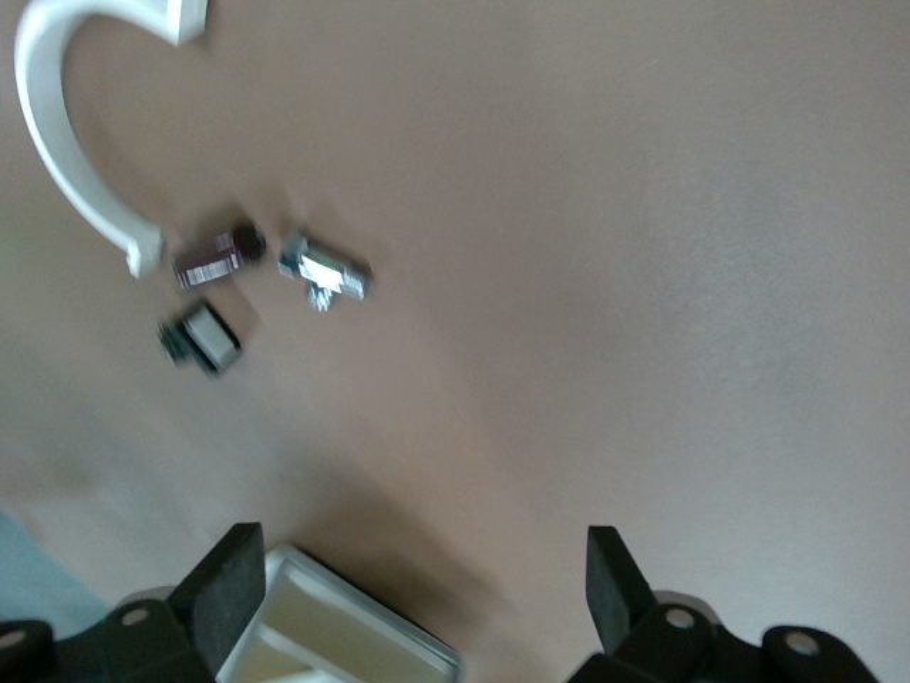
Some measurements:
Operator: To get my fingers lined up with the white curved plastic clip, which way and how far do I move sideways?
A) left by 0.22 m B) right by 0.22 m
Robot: A
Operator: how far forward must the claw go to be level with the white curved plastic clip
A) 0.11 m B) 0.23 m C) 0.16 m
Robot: C
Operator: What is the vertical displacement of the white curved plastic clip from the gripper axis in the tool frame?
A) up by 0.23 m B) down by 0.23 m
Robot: A
